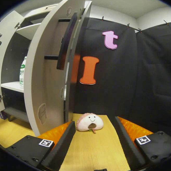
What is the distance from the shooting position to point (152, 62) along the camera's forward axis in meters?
0.659

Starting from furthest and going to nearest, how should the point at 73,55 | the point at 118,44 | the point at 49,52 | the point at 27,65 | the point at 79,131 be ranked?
the point at 118,44
the point at 79,131
the point at 73,55
the point at 49,52
the point at 27,65

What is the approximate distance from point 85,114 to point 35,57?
618mm

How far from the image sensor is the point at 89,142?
45.0 cm

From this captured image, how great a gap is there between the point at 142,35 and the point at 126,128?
4.029ft

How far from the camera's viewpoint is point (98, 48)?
31.52 inches

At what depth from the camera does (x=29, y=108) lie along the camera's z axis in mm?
106

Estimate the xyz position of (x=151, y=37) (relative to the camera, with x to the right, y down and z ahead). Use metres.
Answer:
(0.778, -0.662, 0.601)

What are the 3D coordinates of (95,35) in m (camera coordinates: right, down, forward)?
(0.098, -0.635, 0.780)

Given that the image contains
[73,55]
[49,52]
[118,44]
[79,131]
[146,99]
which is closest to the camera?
[49,52]

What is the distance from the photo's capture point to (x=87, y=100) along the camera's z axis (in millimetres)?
858

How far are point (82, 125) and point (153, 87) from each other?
80.1 centimetres

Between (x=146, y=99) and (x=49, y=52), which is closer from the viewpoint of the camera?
(x=49, y=52)

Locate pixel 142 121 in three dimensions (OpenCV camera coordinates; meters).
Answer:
(0.644, 0.483, 0.710)

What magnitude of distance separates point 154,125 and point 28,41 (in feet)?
5.288

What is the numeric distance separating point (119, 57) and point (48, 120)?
0.917m

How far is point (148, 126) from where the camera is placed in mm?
625

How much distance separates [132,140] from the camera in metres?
0.063

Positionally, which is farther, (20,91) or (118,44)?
(118,44)

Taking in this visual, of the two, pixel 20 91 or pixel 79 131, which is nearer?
pixel 20 91

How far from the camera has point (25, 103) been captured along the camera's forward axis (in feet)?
0.339

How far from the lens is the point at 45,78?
0.493 ft

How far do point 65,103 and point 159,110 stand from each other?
2.849 ft
